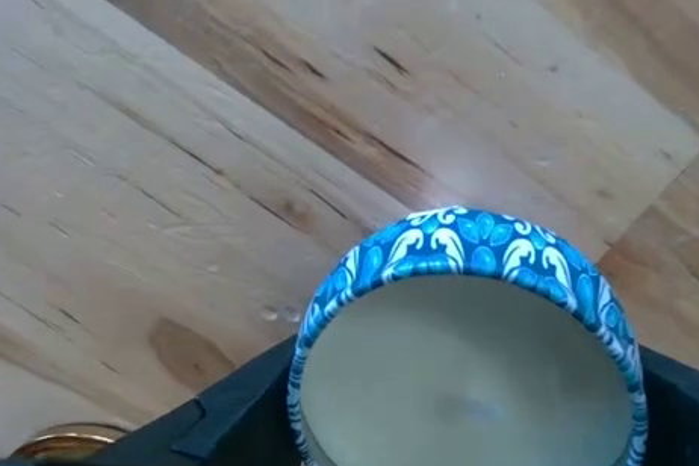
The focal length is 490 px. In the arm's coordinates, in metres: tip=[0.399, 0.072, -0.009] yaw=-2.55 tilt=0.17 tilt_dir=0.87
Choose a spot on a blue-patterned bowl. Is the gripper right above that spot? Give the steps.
Blue-patterned bowl: pixel (466, 374)
Where the gripper would land: (467, 354)
Gap right in the picture ≈ 0.000 m
Gap up in the picture ≈ 0.006 m, after correcting for the viewing angle (in raw pixels, the point is below the landing spot)
Picture right, in the arm's axes = (cos(yaw), sin(yaw)) = (cos(-2.55), sin(-2.55)) = (-0.830, -0.558)
Picture up, in the arm's axes = (-sin(yaw), cos(yaw)) = (0.558, -0.830)
Move = gap right × picture right + gap up × picture up = 0.000 × (-0.830, -0.558) + 0.006 × (0.558, -0.830) = (0.003, -0.005) m
Target = tip + move = (0.399, 0.072) + (0.003, -0.005) = (0.402, 0.067) m
Length of the move = √(0.003² + (-0.005)²) = 0.006 m
Lined up (within 0.02 m)? 0.006 < 0.02, so yes
